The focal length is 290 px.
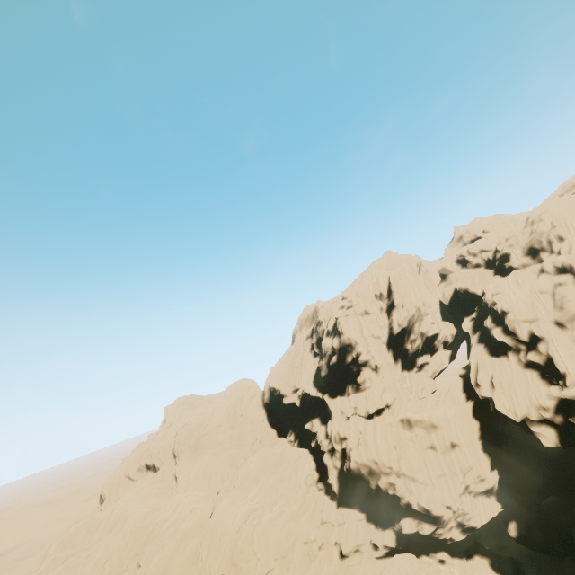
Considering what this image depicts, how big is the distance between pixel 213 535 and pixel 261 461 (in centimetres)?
1292

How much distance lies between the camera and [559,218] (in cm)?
4291

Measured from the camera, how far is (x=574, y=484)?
101ft

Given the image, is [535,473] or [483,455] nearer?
[535,473]

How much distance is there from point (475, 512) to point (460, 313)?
104ft

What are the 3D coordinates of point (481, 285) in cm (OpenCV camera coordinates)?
(3470, -40, 5153)

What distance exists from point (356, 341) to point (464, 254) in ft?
105

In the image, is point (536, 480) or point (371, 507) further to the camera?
point (371, 507)

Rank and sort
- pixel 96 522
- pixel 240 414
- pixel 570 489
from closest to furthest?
pixel 570 489, pixel 96 522, pixel 240 414

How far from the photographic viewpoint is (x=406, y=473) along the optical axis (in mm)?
38312

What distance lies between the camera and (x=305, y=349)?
65.5m

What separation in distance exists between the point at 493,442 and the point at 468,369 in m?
10.8

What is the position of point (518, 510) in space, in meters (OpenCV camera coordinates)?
(27.61, 26.65, 34.31)

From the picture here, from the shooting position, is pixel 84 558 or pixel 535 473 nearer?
pixel 535 473

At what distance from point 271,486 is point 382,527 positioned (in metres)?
17.7

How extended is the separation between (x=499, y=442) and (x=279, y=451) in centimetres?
3505

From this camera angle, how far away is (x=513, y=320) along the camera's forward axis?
39938mm

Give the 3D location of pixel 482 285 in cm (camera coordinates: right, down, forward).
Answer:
(3498, -40, 5147)

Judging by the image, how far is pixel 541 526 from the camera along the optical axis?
31875mm

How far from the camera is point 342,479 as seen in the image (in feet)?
144

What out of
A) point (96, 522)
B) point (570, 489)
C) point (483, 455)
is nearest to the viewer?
point (570, 489)

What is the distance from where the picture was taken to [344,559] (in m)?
39.9

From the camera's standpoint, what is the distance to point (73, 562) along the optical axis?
38.7 m
